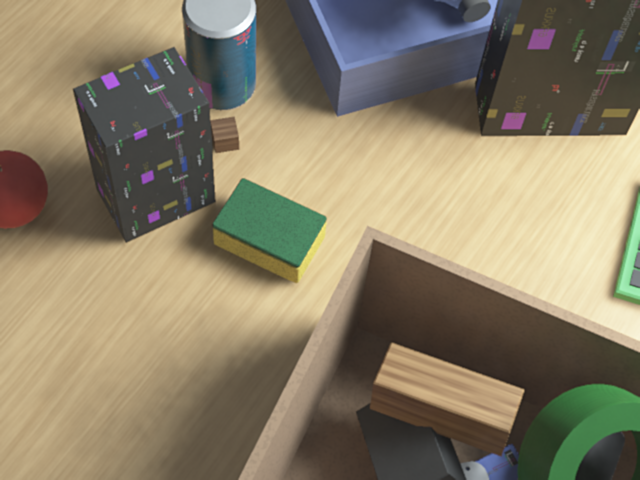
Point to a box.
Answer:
[148,142]

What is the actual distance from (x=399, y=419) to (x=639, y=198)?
1.132 ft

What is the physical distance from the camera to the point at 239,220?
1053mm

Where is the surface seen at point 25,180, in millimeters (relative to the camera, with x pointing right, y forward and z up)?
(-257, 1038, 52)

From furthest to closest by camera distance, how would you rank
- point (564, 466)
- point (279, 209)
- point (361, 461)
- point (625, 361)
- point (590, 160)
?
point (590, 160) > point (279, 209) > point (361, 461) > point (625, 361) > point (564, 466)

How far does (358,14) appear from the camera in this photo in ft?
3.97

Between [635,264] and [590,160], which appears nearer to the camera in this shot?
[635,264]

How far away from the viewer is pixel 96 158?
1.01 meters

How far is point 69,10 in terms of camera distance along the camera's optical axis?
3.937 ft

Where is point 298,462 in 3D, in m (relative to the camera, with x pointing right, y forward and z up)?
(-0.018, 0.988, -0.185)

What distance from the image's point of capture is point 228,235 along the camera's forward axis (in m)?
1.05

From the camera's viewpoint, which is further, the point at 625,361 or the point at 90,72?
the point at 90,72

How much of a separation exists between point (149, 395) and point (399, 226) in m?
0.28

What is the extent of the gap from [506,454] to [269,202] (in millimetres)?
303

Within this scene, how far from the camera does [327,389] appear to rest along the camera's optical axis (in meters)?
1.02

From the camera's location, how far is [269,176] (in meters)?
1.12

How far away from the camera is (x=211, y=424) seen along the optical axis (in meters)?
1.00

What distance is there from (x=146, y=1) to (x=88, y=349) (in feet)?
1.26

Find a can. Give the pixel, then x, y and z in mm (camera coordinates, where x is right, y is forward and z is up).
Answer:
(221, 49), at (-88, 1061, 170)
